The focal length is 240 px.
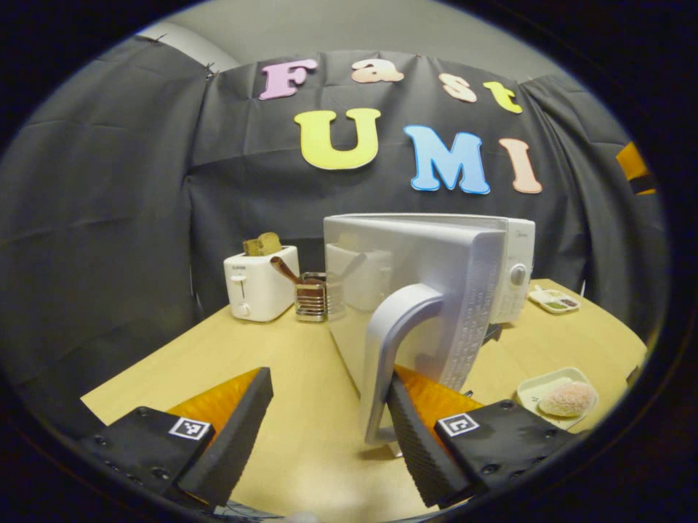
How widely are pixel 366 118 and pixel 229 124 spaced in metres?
0.599

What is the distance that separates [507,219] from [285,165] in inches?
30.22

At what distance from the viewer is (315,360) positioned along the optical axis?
38.0 cm

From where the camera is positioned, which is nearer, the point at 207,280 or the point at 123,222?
the point at 123,222

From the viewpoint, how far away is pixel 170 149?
618 millimetres

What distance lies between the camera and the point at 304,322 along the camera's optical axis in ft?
1.749

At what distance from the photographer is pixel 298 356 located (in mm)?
392

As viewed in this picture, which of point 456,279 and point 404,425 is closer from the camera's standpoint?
point 404,425

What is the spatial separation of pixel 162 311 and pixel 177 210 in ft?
1.523

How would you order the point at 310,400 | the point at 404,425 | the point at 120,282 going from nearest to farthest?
the point at 404,425, the point at 310,400, the point at 120,282

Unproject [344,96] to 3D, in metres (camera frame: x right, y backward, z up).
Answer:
(0.010, -0.771, 0.812)

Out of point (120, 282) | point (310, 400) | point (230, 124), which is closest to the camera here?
point (310, 400)

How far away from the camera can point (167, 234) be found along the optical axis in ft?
2.226

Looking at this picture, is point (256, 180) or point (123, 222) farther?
point (256, 180)

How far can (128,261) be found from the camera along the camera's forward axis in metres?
0.510

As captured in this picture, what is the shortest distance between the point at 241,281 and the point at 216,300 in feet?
1.772

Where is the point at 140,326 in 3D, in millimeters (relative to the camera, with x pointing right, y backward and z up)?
(-729, -544, -265)

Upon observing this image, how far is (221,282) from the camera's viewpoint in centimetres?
87.3

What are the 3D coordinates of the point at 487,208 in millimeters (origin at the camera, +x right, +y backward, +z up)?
(579, -817, 245)

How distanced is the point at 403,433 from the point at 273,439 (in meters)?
0.217

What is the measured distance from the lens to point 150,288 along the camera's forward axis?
0.605 m

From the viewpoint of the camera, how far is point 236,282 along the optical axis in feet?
1.618

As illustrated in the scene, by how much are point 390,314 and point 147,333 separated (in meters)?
0.912
